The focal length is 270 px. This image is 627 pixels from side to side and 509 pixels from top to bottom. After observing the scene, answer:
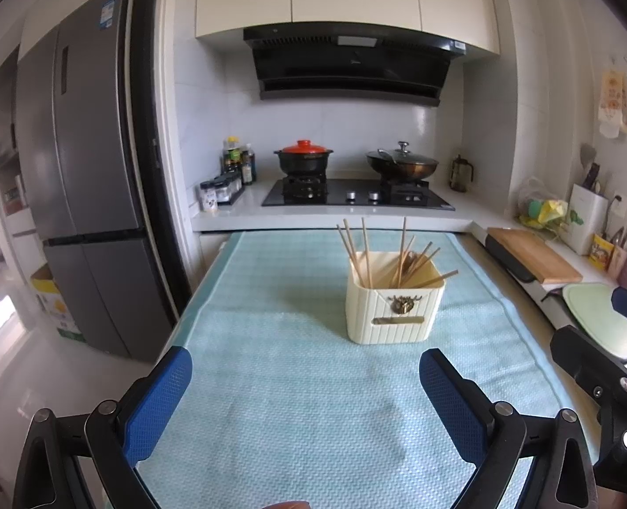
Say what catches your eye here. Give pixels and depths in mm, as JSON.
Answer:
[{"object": "wok", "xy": [401, 161], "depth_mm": 976}, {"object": "red-lidded pot", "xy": [304, 155], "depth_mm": 1033}, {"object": "light blue cloth", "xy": [289, 403], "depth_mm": 367}, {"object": "cream ribbed holder", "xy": [395, 309], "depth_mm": 430}, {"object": "fridge", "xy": [82, 192], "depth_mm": 789}, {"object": "gas hob", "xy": [357, 194], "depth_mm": 1098}]

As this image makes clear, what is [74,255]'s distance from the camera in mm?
925

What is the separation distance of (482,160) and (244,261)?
1176 millimetres

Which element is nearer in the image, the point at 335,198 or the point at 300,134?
the point at 335,198

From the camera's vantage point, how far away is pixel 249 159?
1276mm

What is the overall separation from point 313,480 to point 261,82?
4.581 ft

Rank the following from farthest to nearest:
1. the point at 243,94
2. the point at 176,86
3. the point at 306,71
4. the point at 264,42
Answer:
the point at 243,94
the point at 306,71
the point at 264,42
the point at 176,86

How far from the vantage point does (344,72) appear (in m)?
1.031

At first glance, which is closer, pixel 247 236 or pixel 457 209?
pixel 247 236

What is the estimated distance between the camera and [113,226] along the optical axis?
0.859m

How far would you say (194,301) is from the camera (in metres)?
0.586

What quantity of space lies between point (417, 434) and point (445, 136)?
1.445 meters

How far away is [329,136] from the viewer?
1.312 metres

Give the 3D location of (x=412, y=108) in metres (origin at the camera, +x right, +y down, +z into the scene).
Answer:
(0.520, -0.775, 1.218)

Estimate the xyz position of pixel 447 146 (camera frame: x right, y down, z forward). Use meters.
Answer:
(0.738, -0.607, 1.295)

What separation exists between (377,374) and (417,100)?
126.9 centimetres

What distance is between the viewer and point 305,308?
57.1cm

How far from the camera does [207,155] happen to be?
104.1 centimetres
